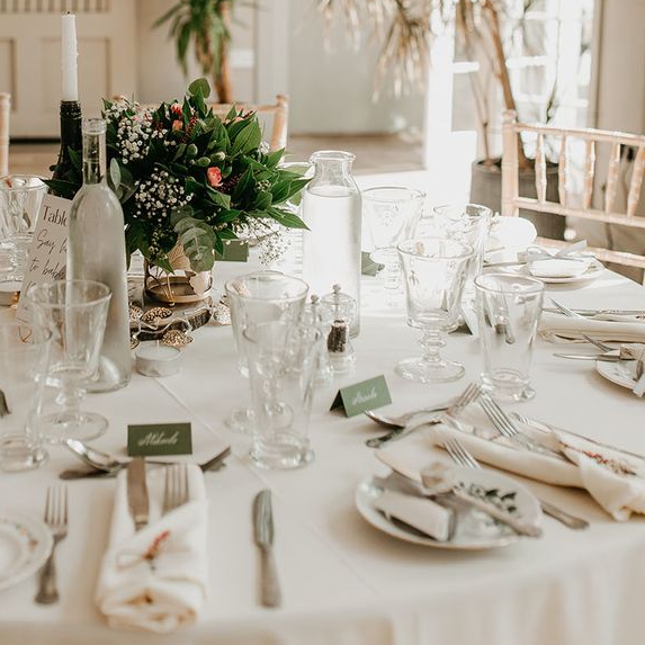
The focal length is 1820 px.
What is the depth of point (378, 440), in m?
1.76
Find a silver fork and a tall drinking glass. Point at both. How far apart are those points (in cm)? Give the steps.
Silver fork: at (545, 504), depth ≈ 163.6 cm
Tall drinking glass: at (72, 351), depth ≈ 177.3 cm
Offset in the image plane ≈ 45.4 cm
Depth offset = 177.3 − 163.6 = 13.7 cm
Straight-line distance = √(offset in the image plane² + depth offset²) = √(45.4² + 13.7²) = 47.4 cm
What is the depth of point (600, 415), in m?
1.83
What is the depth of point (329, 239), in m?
2.06
